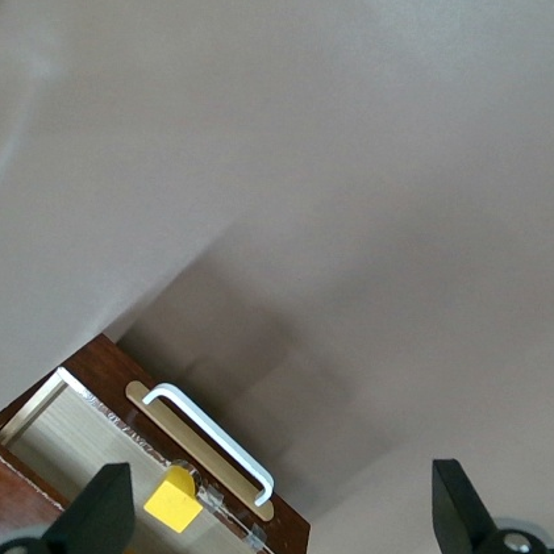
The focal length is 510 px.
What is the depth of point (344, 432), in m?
0.664
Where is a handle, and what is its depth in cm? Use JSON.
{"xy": [165, 390], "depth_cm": 50.2}
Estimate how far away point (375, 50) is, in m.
0.508
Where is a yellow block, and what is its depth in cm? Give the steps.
Pixel: (174, 504)
Endpoints: (162, 521), (193, 478)
Size in pixels = √((193 − 162)² + (521 − 478)²) = 53 px
True size ≈ 5.5 cm
Distance = focal length × true size / size in pixels = 510 × 5.5 / 53 = 52.9 cm
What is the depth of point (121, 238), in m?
0.616
